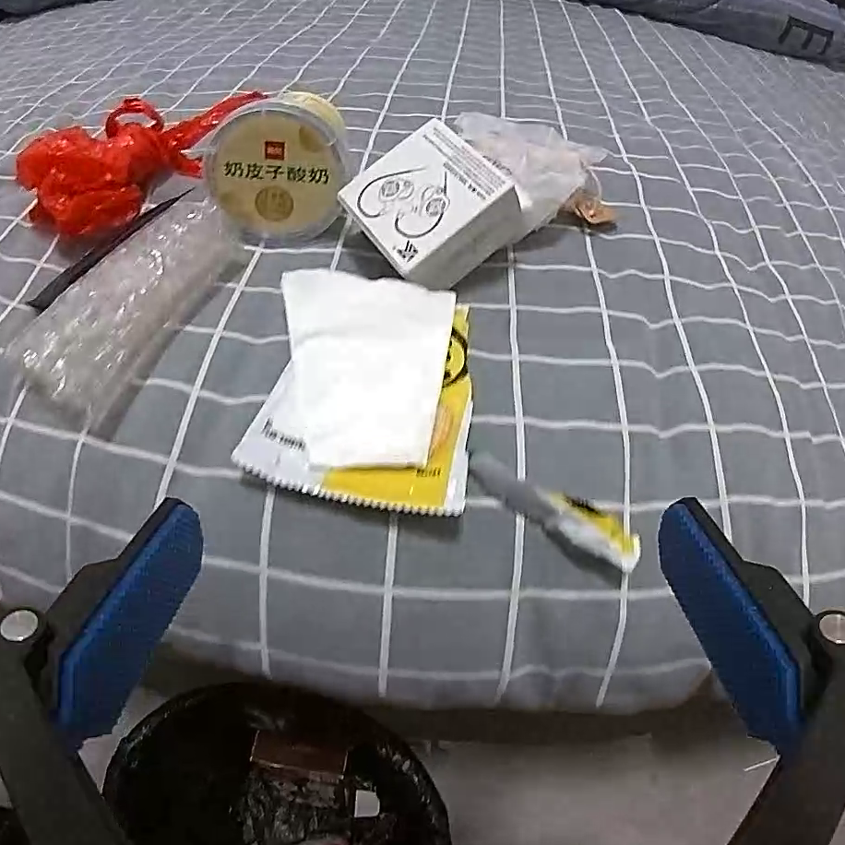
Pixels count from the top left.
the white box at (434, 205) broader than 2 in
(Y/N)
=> Y
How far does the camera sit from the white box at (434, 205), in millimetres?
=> 276
